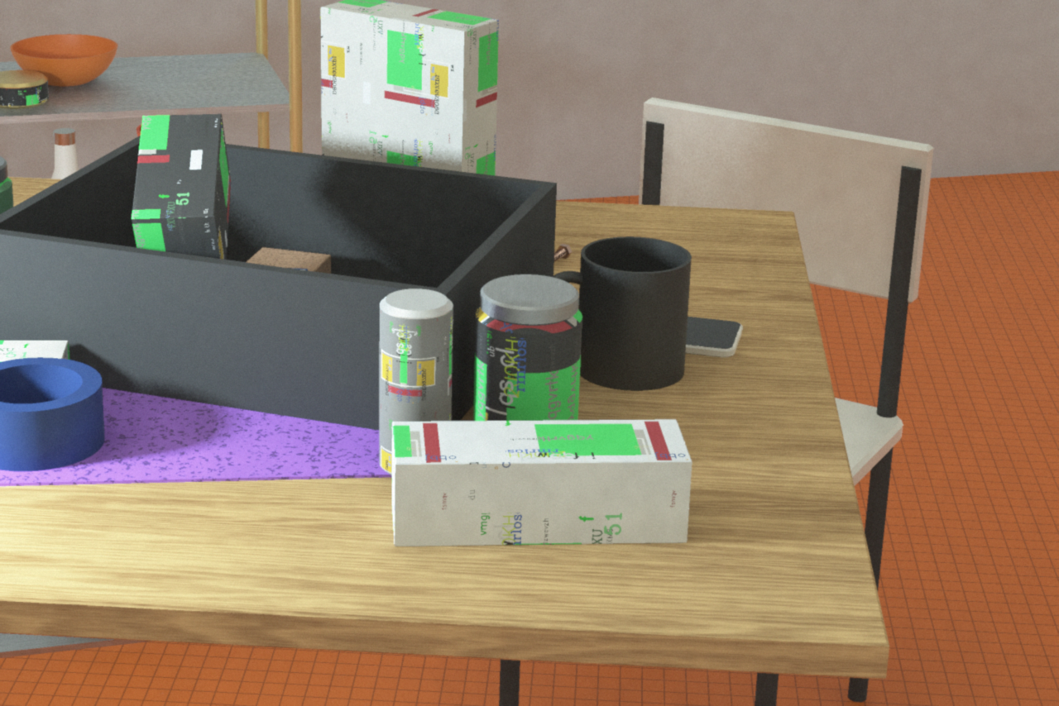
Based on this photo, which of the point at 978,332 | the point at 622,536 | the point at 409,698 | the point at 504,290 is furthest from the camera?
the point at 978,332

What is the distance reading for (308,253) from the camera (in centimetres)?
184.2

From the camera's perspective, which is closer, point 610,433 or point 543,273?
point 610,433

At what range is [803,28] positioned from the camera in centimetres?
525.6

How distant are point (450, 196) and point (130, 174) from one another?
29.7 centimetres

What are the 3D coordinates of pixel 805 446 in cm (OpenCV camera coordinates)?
(21.4, 7.3, 160.2)

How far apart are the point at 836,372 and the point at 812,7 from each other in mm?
1368

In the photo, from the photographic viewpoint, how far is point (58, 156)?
9.484 feet

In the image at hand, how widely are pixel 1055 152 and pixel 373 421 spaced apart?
4.329 m

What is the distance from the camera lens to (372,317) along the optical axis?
156.7 cm

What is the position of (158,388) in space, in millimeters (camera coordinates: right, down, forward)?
(-296, 28, 1646)

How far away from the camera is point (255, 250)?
190.9 cm

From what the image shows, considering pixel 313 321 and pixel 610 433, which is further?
pixel 313 321

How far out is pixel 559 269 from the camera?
196.5cm

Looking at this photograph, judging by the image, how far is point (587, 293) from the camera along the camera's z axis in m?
1.688

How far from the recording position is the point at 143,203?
161.9 centimetres

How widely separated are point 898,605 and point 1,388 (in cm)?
205.0
